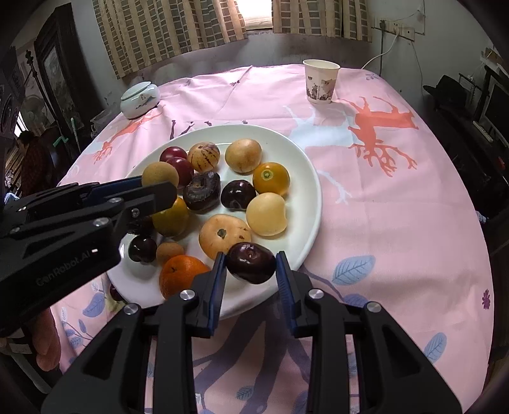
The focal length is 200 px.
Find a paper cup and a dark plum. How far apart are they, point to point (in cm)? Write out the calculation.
Paper cup: at (320, 81), depth ≈ 29.2 cm
Dark plum: at (250, 262), depth ≈ 10.7 cm
Offset across the image ≈ 29.4 cm
Depth offset = 29.2 - 10.7 = 18.5 cm
Straight-line distance = √(offset across the image² + depth offset²) = √(29.4² + 18.5²) = 34.7 cm
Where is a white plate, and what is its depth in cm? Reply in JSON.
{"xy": [305, 159], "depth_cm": 19.9}
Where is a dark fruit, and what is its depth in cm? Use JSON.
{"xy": [115, 293], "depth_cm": 15.6}
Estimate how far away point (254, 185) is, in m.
0.193
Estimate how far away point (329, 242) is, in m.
0.175
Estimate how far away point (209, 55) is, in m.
0.857
